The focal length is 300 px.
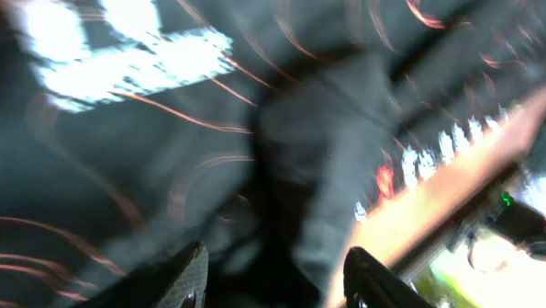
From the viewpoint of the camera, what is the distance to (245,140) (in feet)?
0.42

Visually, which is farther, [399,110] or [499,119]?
[499,119]

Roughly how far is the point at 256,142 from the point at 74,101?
0.07 m

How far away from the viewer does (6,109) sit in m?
0.08

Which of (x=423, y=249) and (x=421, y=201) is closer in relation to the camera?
(x=421, y=201)

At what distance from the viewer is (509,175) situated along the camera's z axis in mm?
495

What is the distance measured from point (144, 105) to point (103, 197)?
0.04 m

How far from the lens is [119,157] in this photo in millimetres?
100

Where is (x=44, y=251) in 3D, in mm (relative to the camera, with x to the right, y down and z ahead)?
(-76, 32, 99)

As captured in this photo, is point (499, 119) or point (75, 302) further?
point (499, 119)

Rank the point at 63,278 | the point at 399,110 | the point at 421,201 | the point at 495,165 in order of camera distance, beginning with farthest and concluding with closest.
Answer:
1. the point at 495,165
2. the point at 421,201
3. the point at 399,110
4. the point at 63,278

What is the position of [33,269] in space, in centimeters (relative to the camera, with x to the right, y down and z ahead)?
(-8.0, 3.9, 10.0)

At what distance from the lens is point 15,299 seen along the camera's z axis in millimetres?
101

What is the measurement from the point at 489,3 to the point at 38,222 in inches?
9.89

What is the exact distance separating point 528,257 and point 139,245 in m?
0.52

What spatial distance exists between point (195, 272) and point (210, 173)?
5.0 centimetres

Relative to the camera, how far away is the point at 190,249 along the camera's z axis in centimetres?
8.4

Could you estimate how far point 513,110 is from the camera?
14.26 inches

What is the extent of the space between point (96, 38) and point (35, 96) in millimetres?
22

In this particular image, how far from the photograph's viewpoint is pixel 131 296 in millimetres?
60

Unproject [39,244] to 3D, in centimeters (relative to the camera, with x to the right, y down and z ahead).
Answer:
(-7.6, 2.9, 9.7)

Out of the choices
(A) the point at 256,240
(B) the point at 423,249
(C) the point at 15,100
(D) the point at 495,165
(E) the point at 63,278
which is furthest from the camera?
(D) the point at 495,165

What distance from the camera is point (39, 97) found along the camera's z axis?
0.08m
